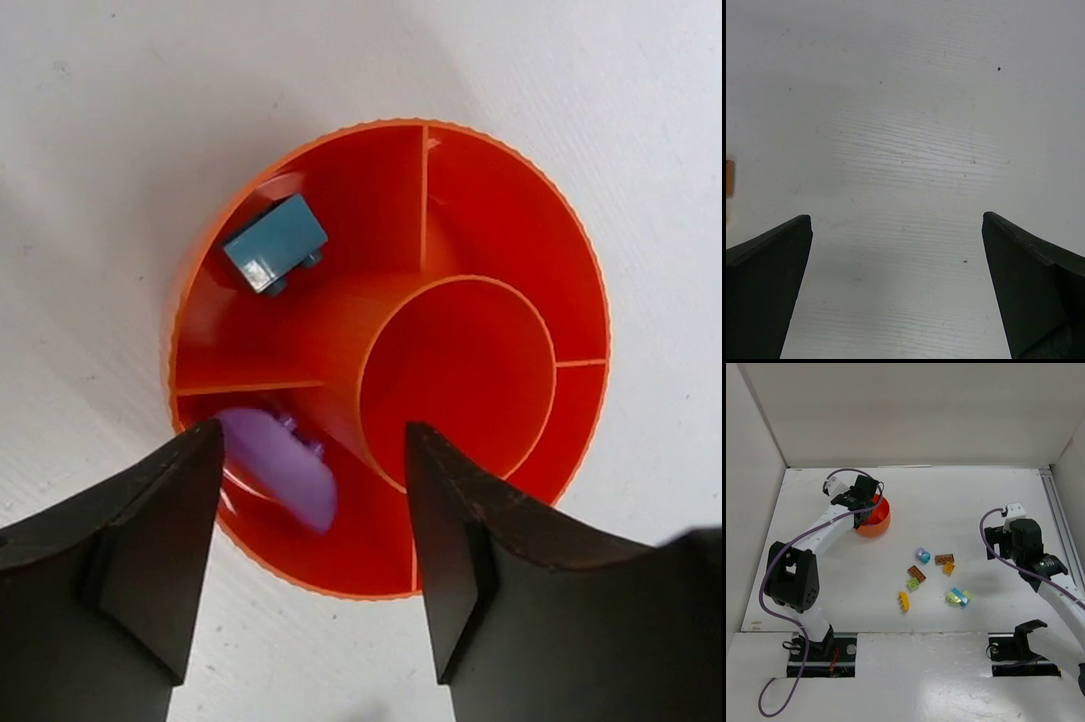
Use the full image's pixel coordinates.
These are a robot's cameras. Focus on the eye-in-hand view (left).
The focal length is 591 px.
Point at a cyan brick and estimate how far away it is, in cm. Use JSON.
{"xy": [276, 242], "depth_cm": 18.9}
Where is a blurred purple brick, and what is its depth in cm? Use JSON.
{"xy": [282, 462], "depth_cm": 20.1}
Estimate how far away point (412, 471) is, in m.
0.135
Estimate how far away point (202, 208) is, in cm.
24.1
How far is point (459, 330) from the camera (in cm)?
19.2
